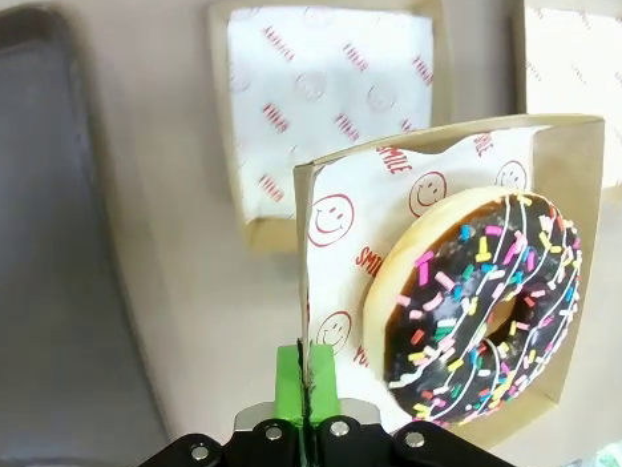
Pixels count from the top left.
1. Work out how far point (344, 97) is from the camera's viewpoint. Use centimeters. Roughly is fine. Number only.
28
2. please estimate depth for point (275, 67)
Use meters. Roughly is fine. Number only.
0.27
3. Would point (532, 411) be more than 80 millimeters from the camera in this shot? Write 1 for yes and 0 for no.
1
